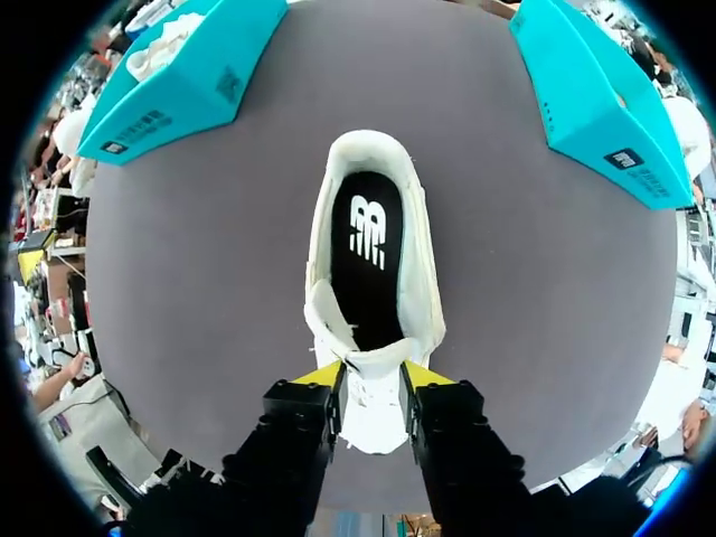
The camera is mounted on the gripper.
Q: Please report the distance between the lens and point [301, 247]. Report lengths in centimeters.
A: 23.2 cm from the camera.
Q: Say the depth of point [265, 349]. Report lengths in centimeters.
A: Around 24.4 cm.
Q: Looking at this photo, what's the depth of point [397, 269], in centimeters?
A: I'd estimate 19.1 cm.
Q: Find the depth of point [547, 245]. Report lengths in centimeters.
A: That's 22.5 cm.
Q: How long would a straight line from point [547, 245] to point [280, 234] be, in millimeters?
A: Best guess: 306 mm.
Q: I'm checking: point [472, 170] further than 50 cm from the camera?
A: Nope.
